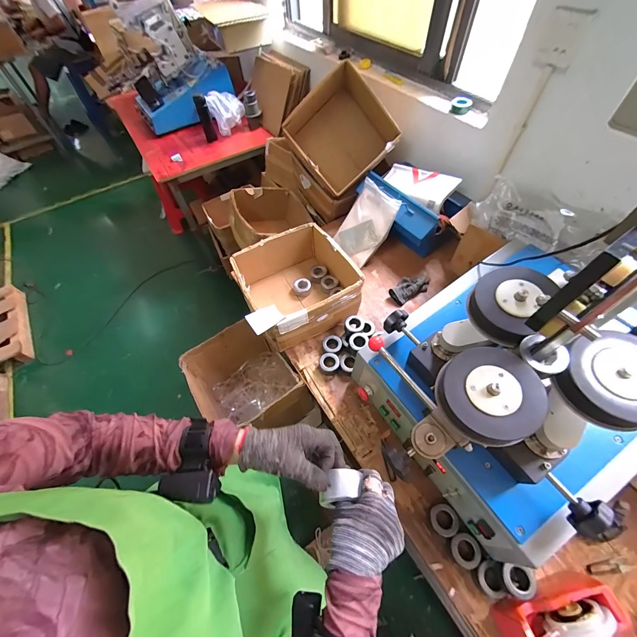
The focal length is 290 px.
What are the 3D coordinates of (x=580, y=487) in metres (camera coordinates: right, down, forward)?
(0.475, 0.307, 0.520)

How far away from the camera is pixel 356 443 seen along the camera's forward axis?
77.2 cm

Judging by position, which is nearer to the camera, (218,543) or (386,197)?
(218,543)

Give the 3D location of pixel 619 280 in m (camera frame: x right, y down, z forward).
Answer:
(0.378, -0.048, 0.361)

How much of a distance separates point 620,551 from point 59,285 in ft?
9.226

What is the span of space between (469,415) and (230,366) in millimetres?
906

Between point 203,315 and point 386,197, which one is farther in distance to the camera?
point 203,315

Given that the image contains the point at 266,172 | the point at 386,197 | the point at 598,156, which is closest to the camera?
the point at 598,156

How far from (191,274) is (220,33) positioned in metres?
1.316

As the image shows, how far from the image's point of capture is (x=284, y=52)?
4.989 feet

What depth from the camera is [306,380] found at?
2.842 feet

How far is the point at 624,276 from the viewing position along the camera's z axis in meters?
0.358

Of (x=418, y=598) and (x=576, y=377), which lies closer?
(x=576, y=377)

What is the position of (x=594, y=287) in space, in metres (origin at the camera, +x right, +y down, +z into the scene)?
(0.343, -0.039, 0.356)

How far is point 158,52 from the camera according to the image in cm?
149.5

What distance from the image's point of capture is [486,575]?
590mm

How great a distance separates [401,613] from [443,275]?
1.212 meters

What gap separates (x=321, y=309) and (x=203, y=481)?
0.547 meters

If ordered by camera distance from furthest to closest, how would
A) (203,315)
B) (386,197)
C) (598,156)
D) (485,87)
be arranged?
(203,315) → (485,87) → (386,197) → (598,156)

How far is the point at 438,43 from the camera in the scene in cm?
97.9

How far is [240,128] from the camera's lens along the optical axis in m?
1.664

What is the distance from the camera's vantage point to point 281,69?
161.6 cm

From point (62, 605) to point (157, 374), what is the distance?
163.1 cm
